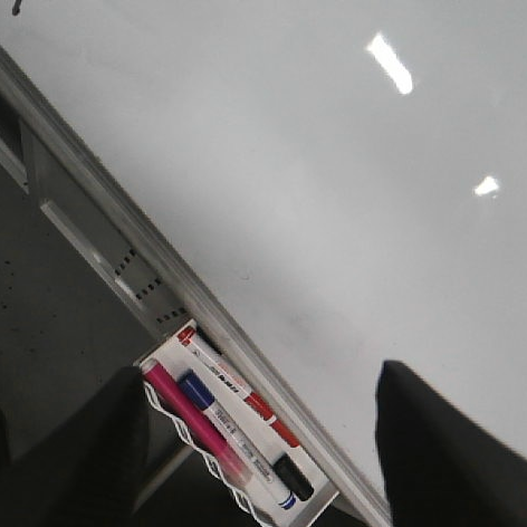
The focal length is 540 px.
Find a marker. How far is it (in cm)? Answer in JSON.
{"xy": [192, 385], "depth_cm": 46.2}
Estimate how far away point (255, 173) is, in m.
0.28
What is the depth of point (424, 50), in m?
0.24
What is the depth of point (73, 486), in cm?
7.2
